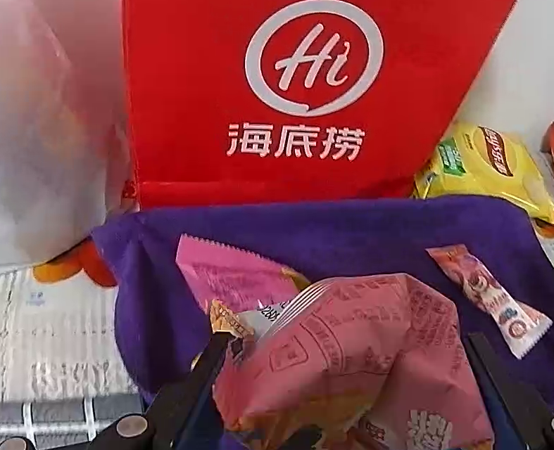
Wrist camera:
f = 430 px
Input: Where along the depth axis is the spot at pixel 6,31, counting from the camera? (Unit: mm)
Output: 183
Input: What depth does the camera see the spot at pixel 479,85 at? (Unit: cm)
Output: 42.1
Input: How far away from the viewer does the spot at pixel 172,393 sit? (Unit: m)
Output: 0.088
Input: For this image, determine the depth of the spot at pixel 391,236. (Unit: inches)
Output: 14.1
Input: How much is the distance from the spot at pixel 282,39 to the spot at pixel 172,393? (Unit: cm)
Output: 20.3
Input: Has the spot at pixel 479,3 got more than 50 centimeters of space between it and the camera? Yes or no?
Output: no
